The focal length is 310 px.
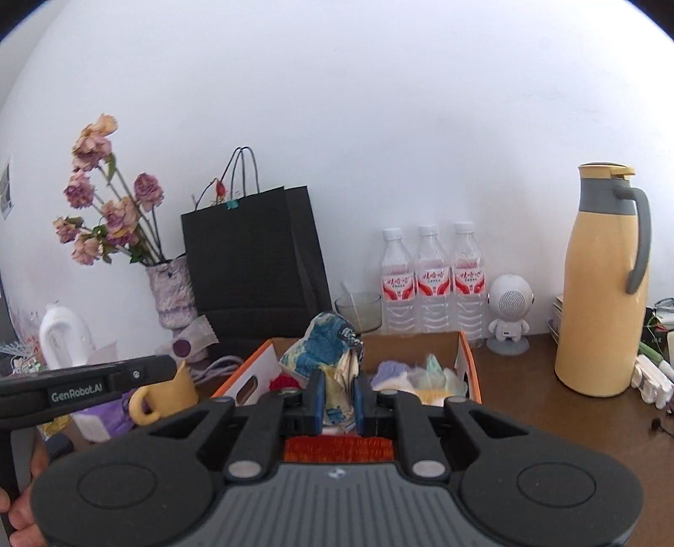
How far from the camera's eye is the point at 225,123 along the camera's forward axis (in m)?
0.560

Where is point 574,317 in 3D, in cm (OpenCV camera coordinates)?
(32.3, 1.9, 34.0)

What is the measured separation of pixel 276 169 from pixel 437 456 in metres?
0.604

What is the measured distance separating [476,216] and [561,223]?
17.1 centimetres

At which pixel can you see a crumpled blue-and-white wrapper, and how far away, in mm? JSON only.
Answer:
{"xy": [327, 343], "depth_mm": 158}

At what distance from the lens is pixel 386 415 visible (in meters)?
0.093

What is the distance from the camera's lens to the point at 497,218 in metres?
0.489

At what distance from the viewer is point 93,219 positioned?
0.689 m

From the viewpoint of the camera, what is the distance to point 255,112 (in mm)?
536

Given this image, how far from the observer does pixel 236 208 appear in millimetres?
508

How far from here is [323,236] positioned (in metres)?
0.588

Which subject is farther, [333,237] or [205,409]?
[333,237]

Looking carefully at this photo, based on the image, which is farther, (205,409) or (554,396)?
(554,396)

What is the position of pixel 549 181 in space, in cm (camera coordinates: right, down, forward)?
(37.7, -21.7, 43.6)

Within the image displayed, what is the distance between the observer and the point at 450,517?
0.042 meters

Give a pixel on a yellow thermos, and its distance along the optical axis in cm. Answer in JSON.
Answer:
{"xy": [598, 295], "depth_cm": 29.4}

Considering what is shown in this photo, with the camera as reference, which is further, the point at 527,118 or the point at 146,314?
the point at 146,314

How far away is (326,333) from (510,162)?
49.6 cm

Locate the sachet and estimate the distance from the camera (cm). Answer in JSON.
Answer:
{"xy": [190, 342], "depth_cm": 22.3}

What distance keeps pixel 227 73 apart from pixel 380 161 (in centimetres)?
40.4
